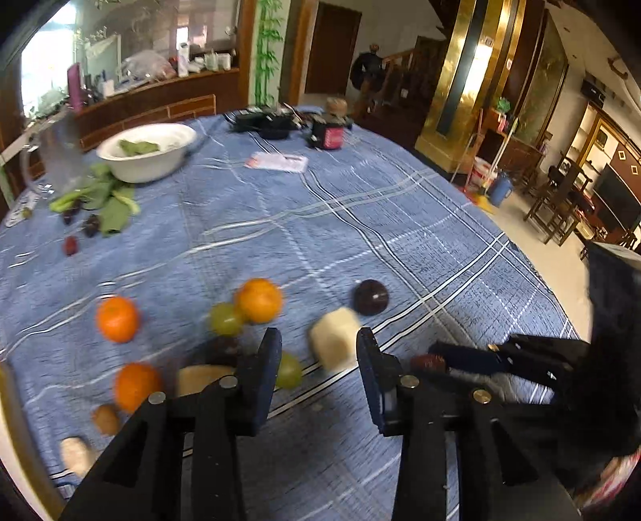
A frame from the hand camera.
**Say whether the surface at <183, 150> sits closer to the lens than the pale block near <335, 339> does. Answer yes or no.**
No.

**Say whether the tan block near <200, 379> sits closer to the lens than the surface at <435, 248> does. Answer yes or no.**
Yes.

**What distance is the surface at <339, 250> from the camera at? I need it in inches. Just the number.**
9.2

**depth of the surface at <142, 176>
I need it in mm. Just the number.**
245

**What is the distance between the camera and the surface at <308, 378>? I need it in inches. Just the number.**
6.1

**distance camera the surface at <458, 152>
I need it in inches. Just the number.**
67.1

